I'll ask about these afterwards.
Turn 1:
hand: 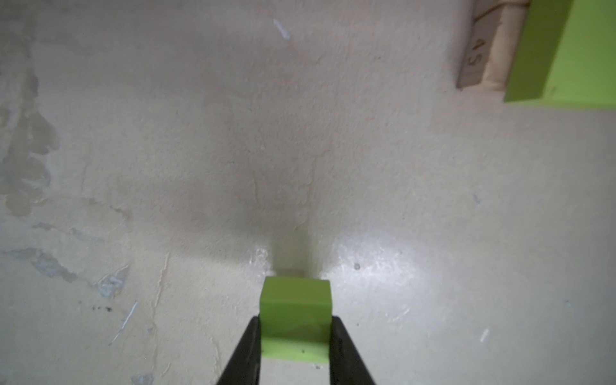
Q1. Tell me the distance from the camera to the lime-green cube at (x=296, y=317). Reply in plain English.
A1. The lime-green cube at (x=296, y=317) appears at a camera distance of 8.8 cm.

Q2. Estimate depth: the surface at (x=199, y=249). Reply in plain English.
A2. The surface at (x=199, y=249) has a depth from the camera of 11.9 cm.

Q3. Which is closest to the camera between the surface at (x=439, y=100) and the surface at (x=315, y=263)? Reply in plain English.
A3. Between the surface at (x=439, y=100) and the surface at (x=315, y=263), the one more in the foreground is the surface at (x=439, y=100).

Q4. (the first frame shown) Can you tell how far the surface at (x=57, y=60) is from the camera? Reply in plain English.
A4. The surface at (x=57, y=60) appears at a camera distance of 10.0 cm.

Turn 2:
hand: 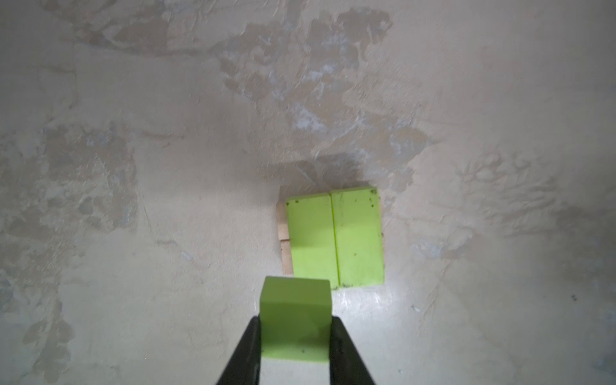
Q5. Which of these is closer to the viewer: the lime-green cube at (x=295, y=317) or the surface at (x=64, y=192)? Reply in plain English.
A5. In this photo, of the lime-green cube at (x=295, y=317) and the surface at (x=64, y=192), the one closer to the camera is the lime-green cube at (x=295, y=317).

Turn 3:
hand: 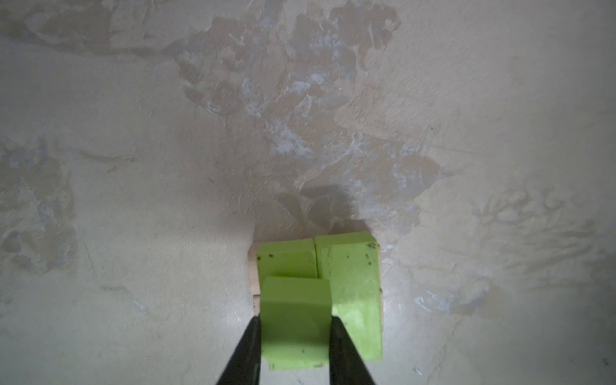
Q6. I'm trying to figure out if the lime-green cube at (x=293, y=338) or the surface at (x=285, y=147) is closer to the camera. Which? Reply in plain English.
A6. Weighing the lime-green cube at (x=293, y=338) against the surface at (x=285, y=147) for camera distance, the nearer is the lime-green cube at (x=293, y=338).

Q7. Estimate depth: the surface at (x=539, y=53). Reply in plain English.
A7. The surface at (x=539, y=53) is at a depth of 12.1 cm.

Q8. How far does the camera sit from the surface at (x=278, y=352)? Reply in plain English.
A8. Seen from the camera, the surface at (x=278, y=352) lies at a depth of 9.3 cm.

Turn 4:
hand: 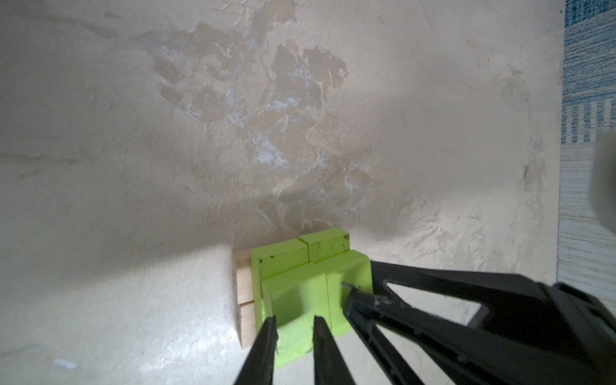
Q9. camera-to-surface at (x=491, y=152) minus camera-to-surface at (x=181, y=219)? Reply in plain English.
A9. The depth gap between the surface at (x=181, y=219) and the farther surface at (x=491, y=152) is 14.9 cm.

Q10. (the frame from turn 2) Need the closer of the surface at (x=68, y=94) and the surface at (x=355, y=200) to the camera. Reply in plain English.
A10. In the depth comparison of the surface at (x=68, y=94) and the surface at (x=355, y=200), the closer one is the surface at (x=355, y=200).

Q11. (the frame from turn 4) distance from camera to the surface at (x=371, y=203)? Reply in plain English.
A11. The surface at (x=371, y=203) lies at roughly 18.3 cm from the camera.

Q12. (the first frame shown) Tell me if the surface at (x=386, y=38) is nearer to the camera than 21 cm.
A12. Yes.

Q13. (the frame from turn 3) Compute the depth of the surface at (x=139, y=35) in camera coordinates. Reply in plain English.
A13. Relative to the camera, the surface at (x=139, y=35) sits at a depth of 12.4 cm.

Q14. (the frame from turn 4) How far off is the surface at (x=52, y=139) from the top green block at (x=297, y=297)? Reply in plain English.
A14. Going straight from the top green block at (x=297, y=297) to the surface at (x=52, y=139) covers 13.0 cm.

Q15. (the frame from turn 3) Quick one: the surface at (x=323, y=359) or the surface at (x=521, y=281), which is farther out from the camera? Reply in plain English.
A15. Between the surface at (x=521, y=281) and the surface at (x=323, y=359), the greater distance from the camera belongs to the surface at (x=521, y=281).

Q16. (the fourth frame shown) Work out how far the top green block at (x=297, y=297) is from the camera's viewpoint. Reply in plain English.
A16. Judging by eye, the top green block at (x=297, y=297) is 10.4 cm from the camera.

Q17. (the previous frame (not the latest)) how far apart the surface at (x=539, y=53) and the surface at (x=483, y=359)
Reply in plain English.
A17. The estimated distance from the surface at (x=483, y=359) to the surface at (x=539, y=53) is 17.8 cm.

